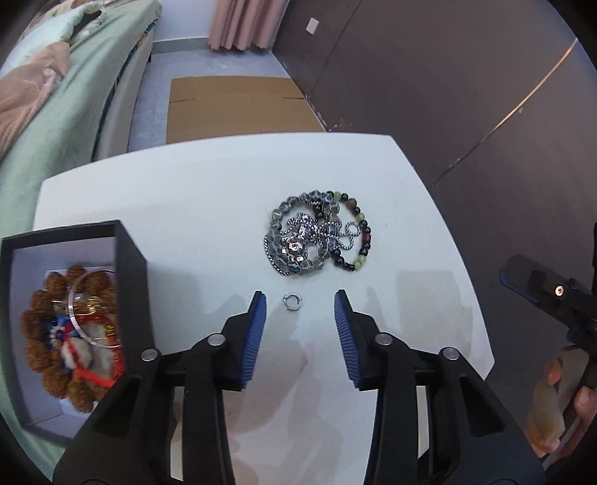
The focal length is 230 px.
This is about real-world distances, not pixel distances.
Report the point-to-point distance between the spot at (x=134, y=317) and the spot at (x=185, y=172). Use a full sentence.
The straight-line distance between the spot at (x=134, y=317) and the spot at (x=185, y=172) is 127 millimetres.
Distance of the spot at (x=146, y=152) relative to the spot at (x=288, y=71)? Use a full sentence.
Measured in 3D, the distance from the spot at (x=288, y=71) to the spot at (x=146, y=152) is 1360 millimetres.
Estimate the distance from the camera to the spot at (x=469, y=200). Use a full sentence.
Seen from the camera, the spot at (x=469, y=200) lies at a depth of 495 millimetres.
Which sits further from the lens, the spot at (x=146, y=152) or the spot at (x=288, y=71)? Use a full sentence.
As for the spot at (x=288, y=71) and the spot at (x=146, y=152), the farther away is the spot at (x=288, y=71).
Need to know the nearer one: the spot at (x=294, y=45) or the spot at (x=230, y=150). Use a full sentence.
Of the spot at (x=230, y=150) and the spot at (x=294, y=45), the one nearer the lens is the spot at (x=230, y=150).
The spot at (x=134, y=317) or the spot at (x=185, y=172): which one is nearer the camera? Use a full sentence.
Between the spot at (x=134, y=317) and the spot at (x=185, y=172), the lens is nearest to the spot at (x=134, y=317).
